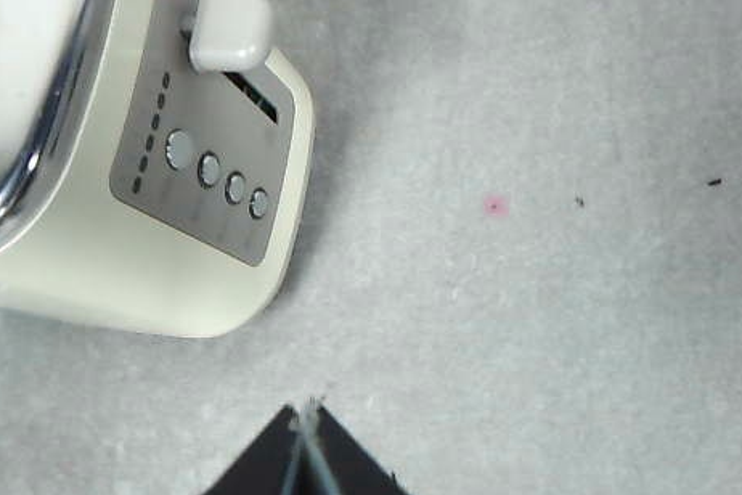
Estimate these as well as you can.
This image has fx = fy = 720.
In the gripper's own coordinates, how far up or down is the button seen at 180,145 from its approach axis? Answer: Up: 0.9 inches
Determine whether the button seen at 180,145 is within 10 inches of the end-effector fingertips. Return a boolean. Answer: True
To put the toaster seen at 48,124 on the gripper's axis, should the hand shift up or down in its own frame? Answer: Up
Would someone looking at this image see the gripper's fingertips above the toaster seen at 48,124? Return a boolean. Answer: False
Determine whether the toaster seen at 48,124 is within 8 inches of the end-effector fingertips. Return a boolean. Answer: True
